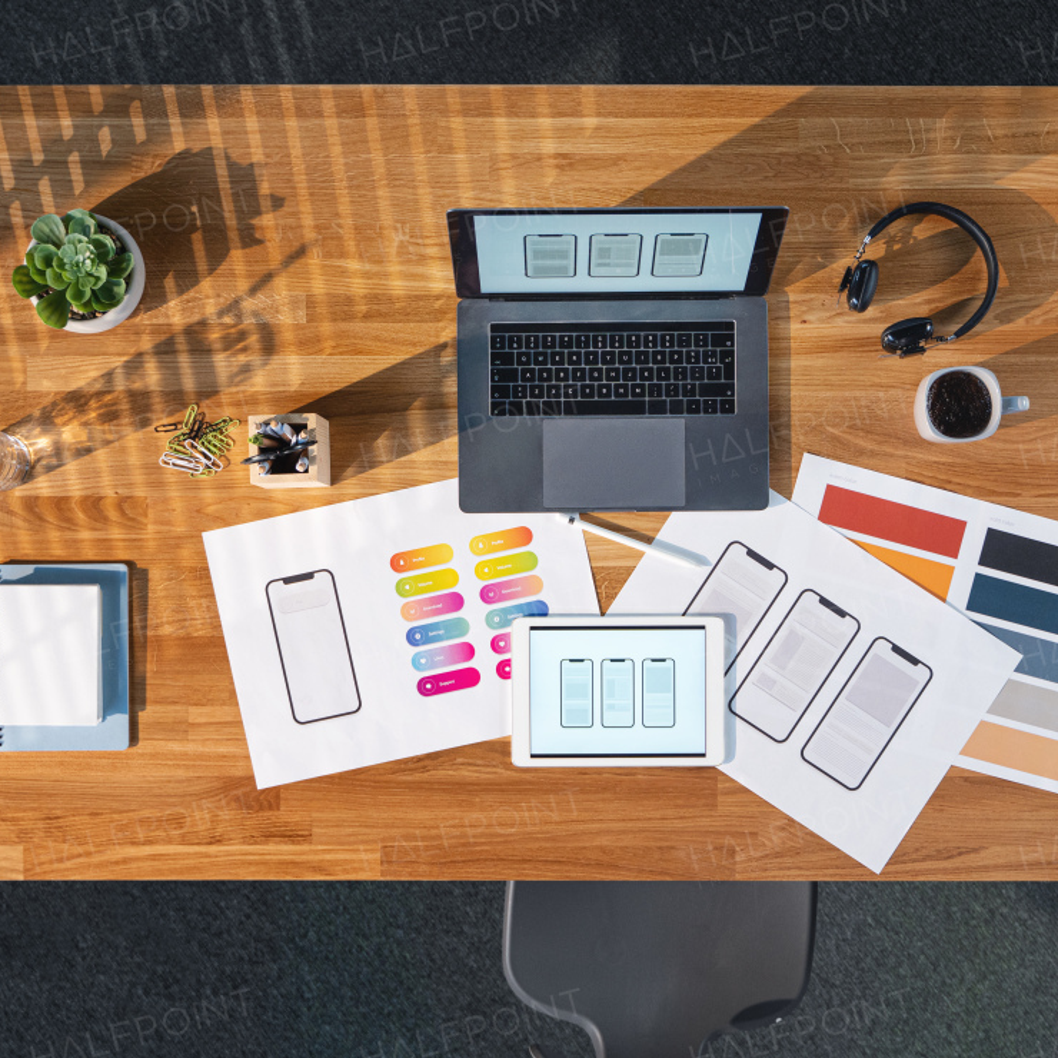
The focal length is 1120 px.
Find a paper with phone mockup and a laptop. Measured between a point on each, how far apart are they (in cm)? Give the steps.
Paper with phone mockup: pixel (828, 668), depth ≈ 126.4 cm
Laptop: pixel (615, 358), depth ≈ 122.6 cm
Difference in the image plane ≈ 42.0 cm
Depth difference = 126.4 − 122.6 = 3.8 cm
Straight-line distance = √(difference in the image plane² + depth difference²) = √(42.0² + 3.8²) = 42.2 cm
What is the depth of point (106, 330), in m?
1.253
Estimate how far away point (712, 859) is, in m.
1.264
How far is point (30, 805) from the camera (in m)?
1.259
